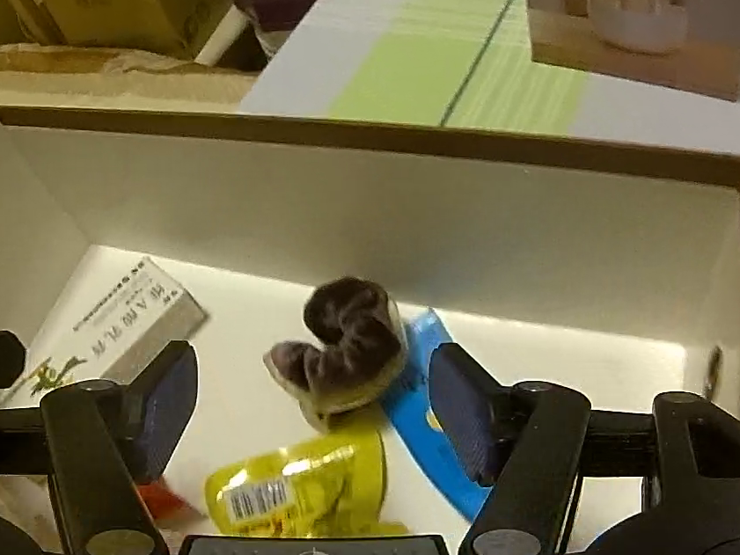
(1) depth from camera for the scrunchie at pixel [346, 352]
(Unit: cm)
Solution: 24.6 centimetres.
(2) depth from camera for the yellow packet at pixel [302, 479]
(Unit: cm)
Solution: 24.9 centimetres.
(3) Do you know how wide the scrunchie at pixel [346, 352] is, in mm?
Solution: 56 millimetres.
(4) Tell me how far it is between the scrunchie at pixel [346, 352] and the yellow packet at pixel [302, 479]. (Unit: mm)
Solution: 58 millimetres.
